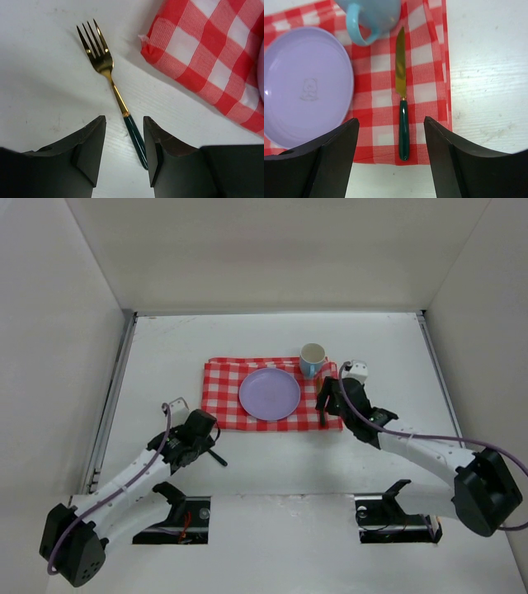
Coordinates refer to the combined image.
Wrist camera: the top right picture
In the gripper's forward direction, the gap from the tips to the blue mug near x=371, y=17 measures 11.9cm.
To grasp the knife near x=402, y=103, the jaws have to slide right.
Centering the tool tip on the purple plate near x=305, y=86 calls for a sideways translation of 15.1cm to the left.
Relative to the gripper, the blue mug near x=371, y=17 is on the left.
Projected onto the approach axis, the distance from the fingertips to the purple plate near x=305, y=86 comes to 11.6cm.
